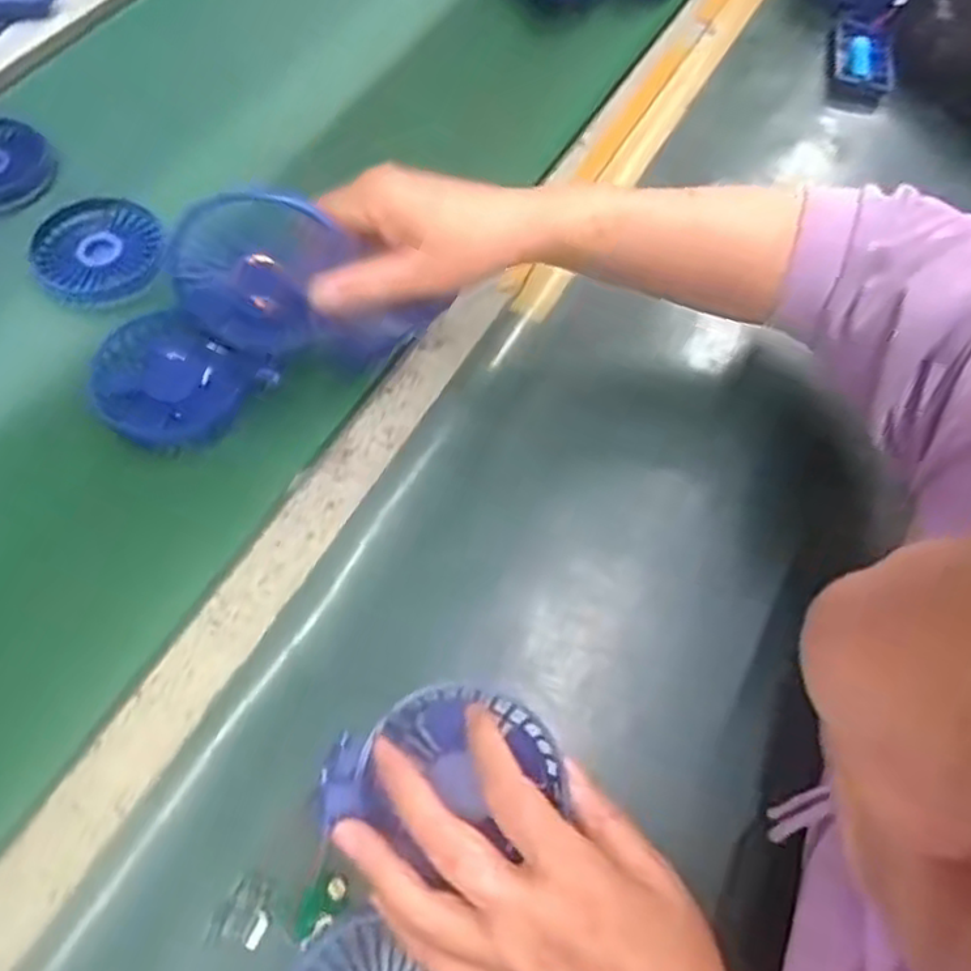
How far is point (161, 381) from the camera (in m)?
0.515
